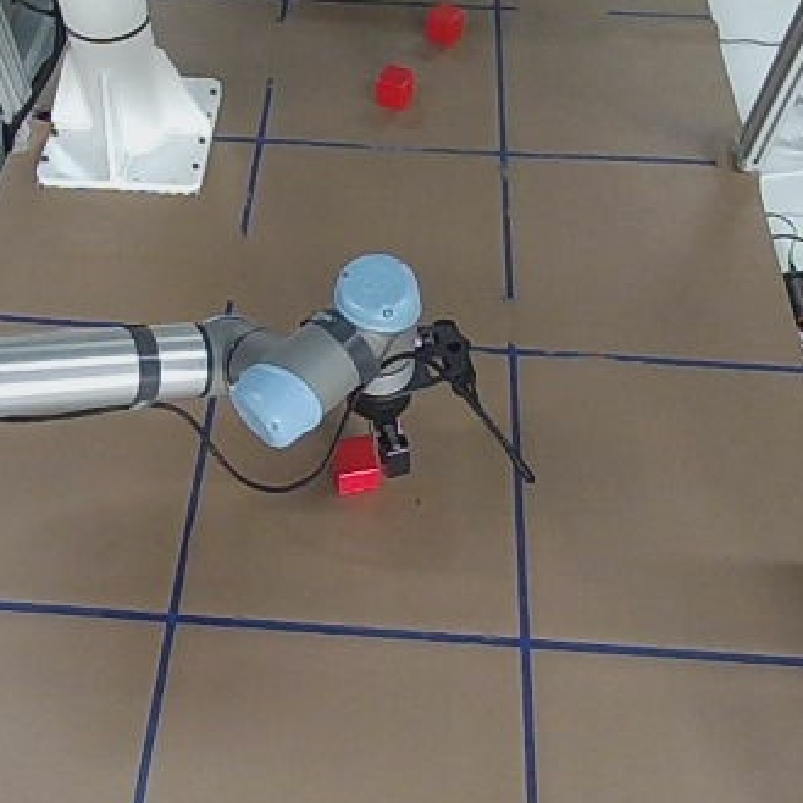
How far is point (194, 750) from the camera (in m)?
0.941
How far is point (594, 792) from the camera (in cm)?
91.9
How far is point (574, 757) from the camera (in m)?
0.938
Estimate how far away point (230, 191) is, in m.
1.410
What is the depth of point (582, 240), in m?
1.357
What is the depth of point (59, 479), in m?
1.124
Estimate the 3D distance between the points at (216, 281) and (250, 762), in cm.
65.8
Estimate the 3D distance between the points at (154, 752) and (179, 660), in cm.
9.8
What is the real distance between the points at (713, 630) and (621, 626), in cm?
10.3
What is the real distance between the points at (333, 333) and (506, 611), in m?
0.430
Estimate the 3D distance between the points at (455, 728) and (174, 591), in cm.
34.7
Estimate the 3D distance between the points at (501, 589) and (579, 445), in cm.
22.6
